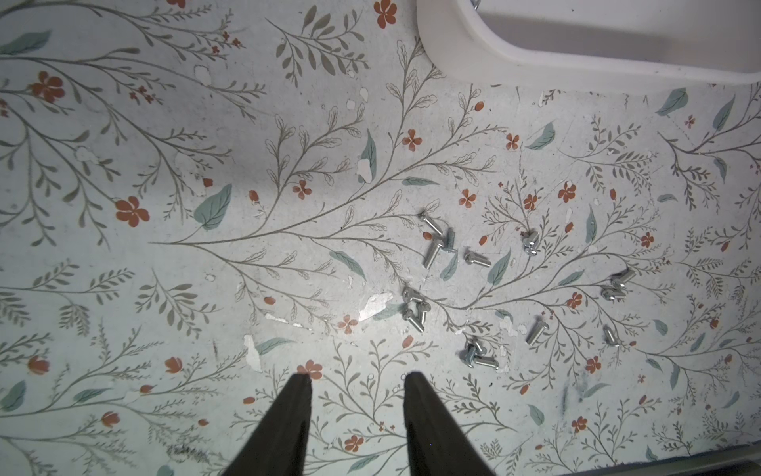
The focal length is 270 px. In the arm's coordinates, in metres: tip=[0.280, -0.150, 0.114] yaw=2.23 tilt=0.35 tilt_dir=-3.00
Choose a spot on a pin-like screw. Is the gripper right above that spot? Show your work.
Pin-like screw: at (437, 245)
Going straight down, the gripper lands at: (338, 283)
Error right in the image ~ 0.076 m
Error up in the image ~ 0.025 m
Image right, in the arm's axes = (cos(yaw), sin(yaw)) = (cos(2.23), sin(2.23)) = (-0.612, 0.790)
Image up, in the arm's axes = (-sin(yaw), cos(yaw)) = (-0.790, -0.612)
Move = error right * image right + error up * image up = 0.076 * (-0.612, 0.790) + 0.025 * (-0.790, -0.612) = (-0.066, 0.045) m
New position = tip + move = (0.280, -0.150) + (-0.066, 0.045) = (0.214, -0.105) m
Distance to move = sqrt((-0.066)**2 + 0.045**2) = 0.080 m
Lined up (within 0.02 m)? 0.080 >= 0.02, so no
